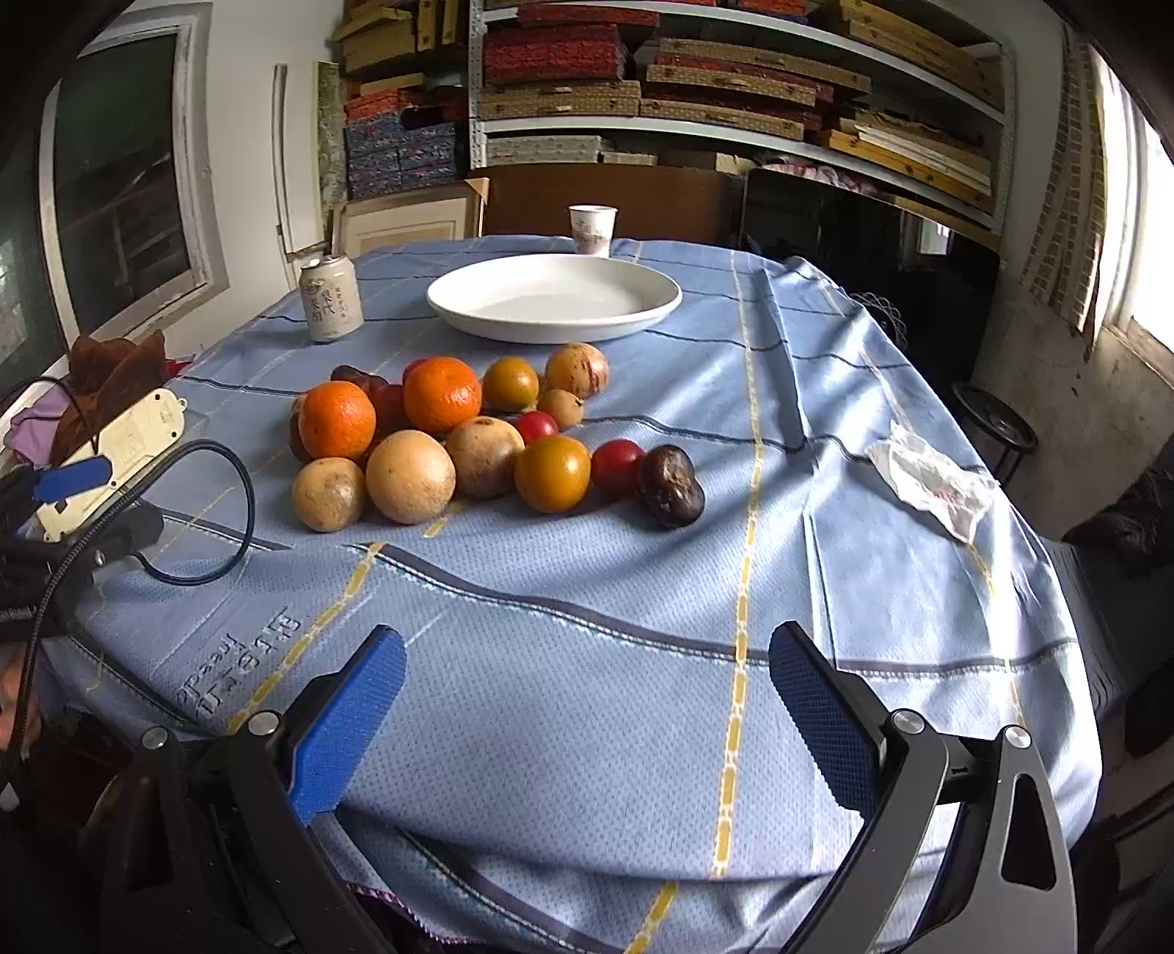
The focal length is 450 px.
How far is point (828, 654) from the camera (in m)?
0.166
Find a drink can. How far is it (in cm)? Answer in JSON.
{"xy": [328, 286], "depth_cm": 36.8}
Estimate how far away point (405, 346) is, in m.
0.390
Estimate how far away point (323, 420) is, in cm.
20.9
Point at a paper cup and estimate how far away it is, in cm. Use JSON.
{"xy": [593, 223], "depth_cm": 59.4}
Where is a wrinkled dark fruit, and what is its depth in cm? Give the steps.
Location: (674, 498)
Edge pixels: (654, 448), (685, 526)
Size in the image = sqrt((685 - 654)**2 + (526 - 448)**2) = 84 px
Actual size ~ 4.0 cm
Depth = focal length * actual size / size in the image = 450 * 4.0 / 84 = 21.4 cm
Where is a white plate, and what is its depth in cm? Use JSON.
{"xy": [527, 299], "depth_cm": 47.0}
